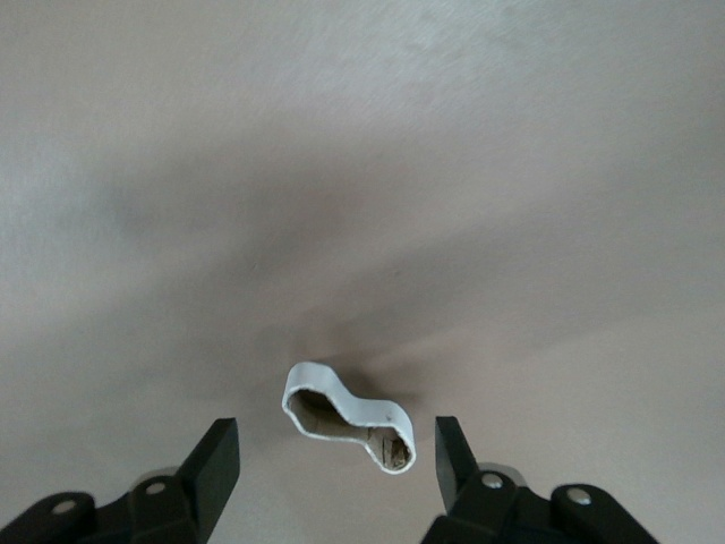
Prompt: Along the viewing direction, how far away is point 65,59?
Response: 6.0 inches

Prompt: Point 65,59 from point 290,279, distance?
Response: 4.4 inches

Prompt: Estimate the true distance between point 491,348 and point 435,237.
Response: 2.4 inches

